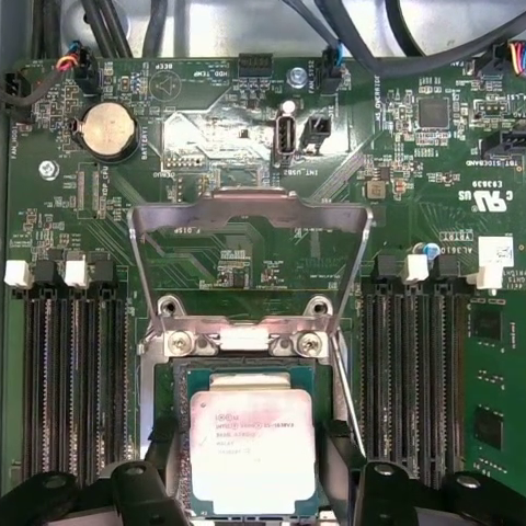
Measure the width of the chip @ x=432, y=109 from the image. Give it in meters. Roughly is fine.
0.01 m
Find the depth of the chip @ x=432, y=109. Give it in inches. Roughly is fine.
6 in
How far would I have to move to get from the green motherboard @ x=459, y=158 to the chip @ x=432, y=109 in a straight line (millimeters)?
21 mm
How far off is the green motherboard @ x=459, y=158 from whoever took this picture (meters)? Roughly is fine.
0.16 m
